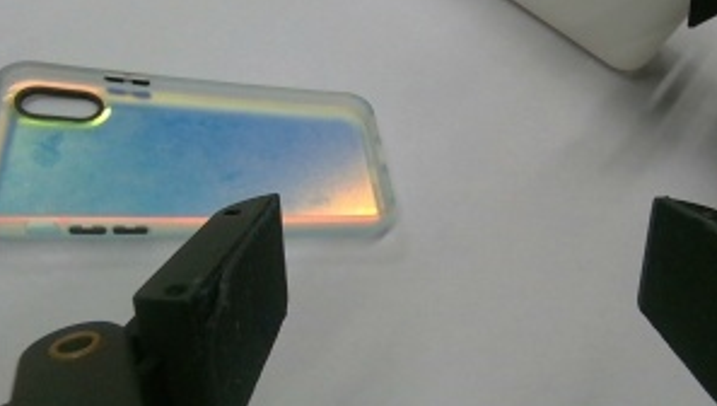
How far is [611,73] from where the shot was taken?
1.084 feet

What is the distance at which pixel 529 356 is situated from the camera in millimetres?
197

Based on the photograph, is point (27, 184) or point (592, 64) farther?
point (592, 64)

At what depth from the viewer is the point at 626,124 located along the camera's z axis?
302 mm

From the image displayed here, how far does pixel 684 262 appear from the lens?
0.280 ft

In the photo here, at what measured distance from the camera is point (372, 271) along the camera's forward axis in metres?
0.205

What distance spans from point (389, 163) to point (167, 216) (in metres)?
0.097

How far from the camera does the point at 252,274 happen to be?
86mm

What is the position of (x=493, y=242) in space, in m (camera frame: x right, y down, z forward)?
(0.060, 0.018, 0.227)

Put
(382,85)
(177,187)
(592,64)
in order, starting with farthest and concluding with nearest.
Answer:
(592,64) → (382,85) → (177,187)

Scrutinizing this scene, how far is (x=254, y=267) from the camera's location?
0.289 feet

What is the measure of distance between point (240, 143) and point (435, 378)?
0.125m

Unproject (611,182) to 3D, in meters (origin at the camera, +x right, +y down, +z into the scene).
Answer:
(0.136, -0.011, 0.269)

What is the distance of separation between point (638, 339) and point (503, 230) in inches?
2.93

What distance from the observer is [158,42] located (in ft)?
0.834

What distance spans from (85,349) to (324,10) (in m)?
0.261

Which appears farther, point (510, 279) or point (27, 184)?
point (510, 279)

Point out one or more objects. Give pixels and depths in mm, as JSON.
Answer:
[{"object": "phone case", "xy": [177, 160], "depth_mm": 216}]
